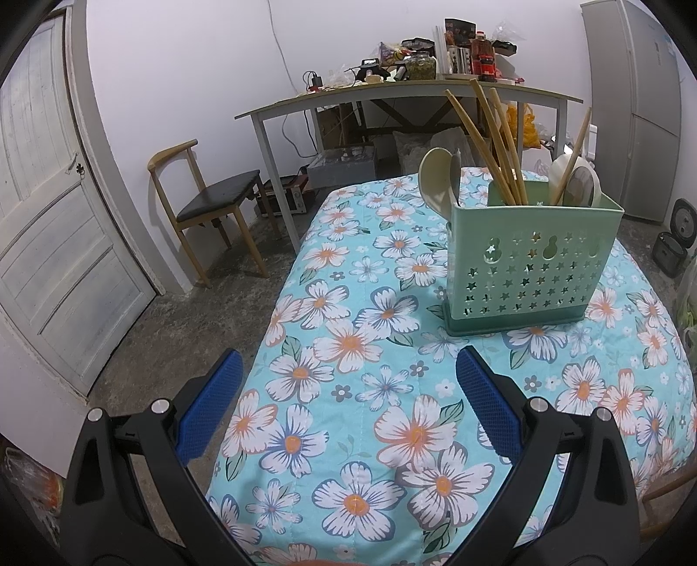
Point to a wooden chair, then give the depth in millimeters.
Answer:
(204, 204), 1005 millimeters

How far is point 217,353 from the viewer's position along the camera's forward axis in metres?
0.910

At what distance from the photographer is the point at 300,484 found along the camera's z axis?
0.165 m

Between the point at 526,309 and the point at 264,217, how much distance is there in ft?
5.731

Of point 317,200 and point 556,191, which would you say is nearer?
point 556,191

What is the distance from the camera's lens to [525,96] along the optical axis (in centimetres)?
53.3

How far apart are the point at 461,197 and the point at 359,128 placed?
154.5 cm

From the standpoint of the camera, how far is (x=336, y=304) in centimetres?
31.3

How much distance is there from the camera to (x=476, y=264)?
0.204m

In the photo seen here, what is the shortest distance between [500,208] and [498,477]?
0.680 feet

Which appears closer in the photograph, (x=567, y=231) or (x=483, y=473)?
(x=483, y=473)

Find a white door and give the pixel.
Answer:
[52,217]

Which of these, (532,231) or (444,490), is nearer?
(444,490)

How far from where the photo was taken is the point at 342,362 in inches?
9.98

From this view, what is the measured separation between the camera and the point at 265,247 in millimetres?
1433

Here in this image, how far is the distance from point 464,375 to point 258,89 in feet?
6.813

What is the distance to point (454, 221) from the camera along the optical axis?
19.0 centimetres

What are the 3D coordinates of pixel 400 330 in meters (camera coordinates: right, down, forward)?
(0.053, 0.056, 0.274)

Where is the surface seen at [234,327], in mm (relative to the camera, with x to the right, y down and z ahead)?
(-470, 205, 1007)
